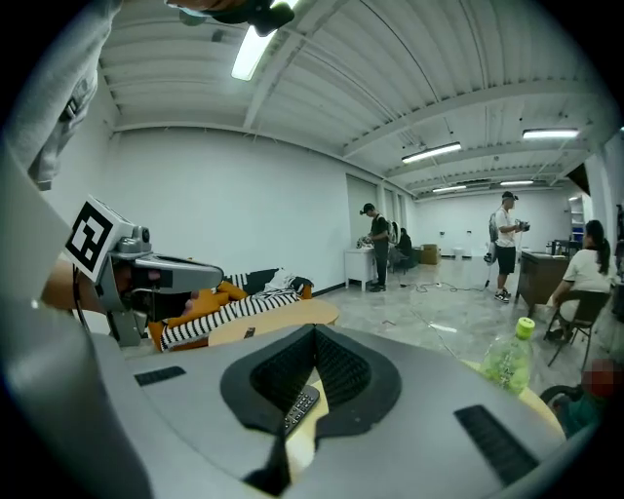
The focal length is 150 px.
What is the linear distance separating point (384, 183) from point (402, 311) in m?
3.711

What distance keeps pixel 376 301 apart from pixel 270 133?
120.66 inches

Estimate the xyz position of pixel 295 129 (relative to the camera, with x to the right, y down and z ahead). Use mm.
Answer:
(-300, -2001, 2000)

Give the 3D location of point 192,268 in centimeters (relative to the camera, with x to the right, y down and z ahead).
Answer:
(-13.5, 1.9, 13.6)

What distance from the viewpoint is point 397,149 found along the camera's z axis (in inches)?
99.67

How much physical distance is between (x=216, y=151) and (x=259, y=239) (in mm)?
1406

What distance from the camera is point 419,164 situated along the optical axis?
9.521 ft

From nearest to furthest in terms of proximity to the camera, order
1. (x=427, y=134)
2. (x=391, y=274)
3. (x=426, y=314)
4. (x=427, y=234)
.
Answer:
1. (x=426, y=314)
2. (x=427, y=134)
3. (x=391, y=274)
4. (x=427, y=234)

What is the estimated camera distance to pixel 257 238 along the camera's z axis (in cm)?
200.9

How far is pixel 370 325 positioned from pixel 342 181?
270.2 centimetres

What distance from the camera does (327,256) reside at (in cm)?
272.4

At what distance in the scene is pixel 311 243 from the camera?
2.521 metres

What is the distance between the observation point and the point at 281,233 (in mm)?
2208

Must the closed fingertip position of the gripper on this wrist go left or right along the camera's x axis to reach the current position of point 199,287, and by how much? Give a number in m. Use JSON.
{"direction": "left", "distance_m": 0.126}

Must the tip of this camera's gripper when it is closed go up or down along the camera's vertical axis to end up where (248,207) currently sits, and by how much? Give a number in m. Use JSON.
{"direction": "up", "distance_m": 0.669}

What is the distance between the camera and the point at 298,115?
5.581 ft

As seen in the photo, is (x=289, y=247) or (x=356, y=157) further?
(x=356, y=157)

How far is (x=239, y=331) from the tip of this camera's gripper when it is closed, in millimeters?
1076

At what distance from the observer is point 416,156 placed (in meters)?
2.147

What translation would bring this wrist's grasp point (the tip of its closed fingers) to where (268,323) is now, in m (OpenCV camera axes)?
(-0.338, 0.491, 0.921)

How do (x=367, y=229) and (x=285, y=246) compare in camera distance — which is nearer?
(x=285, y=246)

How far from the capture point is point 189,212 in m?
1.484

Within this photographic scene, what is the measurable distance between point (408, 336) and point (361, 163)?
135.57 inches

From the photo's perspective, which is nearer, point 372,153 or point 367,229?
point 372,153

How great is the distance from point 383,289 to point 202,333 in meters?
2.766

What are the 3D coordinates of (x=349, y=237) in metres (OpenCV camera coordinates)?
(0.742, -0.295, 3.049)

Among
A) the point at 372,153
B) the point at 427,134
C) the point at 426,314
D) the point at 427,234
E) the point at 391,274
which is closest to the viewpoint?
the point at 426,314
